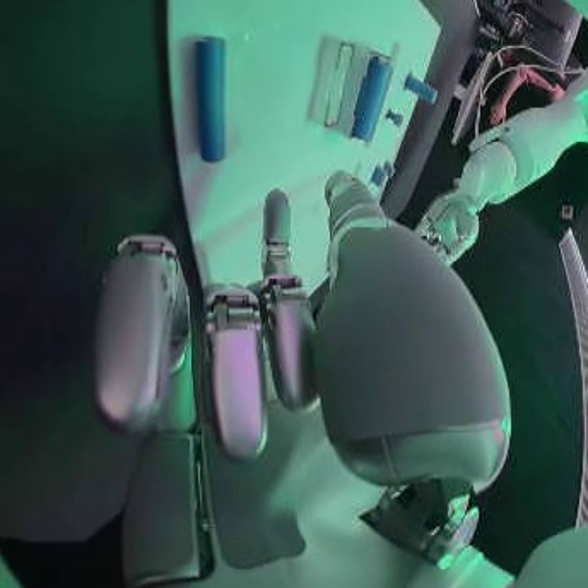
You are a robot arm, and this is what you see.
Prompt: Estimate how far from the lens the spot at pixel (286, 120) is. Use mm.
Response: 148 mm.

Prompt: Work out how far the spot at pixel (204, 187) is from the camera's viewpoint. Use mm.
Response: 133 mm.

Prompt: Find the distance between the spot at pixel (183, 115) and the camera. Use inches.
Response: 3.8 in.

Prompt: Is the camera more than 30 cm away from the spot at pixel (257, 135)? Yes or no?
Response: No.

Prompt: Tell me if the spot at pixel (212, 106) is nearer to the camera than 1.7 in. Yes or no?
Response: No.

